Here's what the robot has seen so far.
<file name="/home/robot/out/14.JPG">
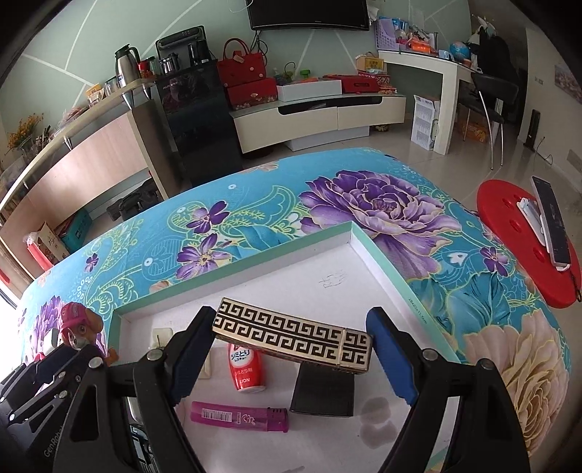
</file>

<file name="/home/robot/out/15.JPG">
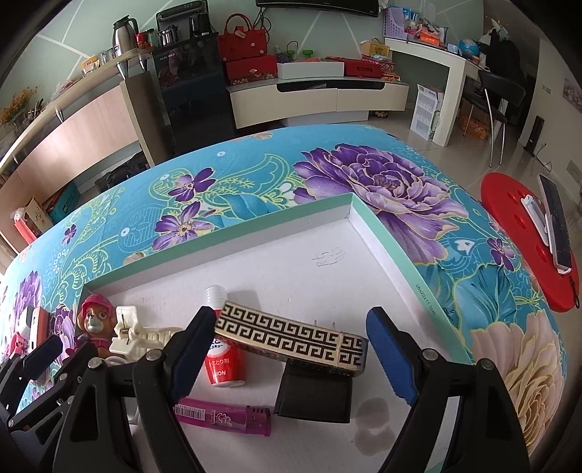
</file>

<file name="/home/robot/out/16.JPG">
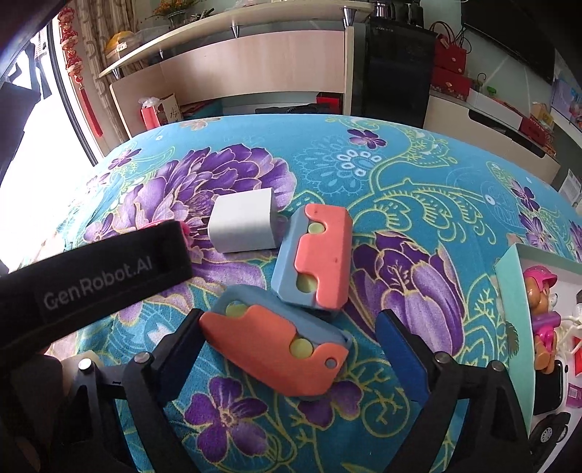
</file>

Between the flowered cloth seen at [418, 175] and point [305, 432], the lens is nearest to point [305, 432].
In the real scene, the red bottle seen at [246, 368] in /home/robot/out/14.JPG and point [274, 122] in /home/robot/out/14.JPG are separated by 129 centimetres, point to point.
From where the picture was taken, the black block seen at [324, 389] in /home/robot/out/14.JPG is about 13 centimetres away.
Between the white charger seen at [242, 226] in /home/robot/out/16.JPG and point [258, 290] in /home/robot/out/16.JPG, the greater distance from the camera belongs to the white charger seen at [242, 226] in /home/robot/out/16.JPG.
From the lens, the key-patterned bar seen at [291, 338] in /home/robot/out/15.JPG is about 10 centimetres away.
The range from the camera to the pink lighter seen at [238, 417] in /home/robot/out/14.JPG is 13 centimetres.
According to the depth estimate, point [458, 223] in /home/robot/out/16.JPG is 15 centimetres from the camera.
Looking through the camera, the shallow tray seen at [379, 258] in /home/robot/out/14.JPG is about 20 centimetres away.
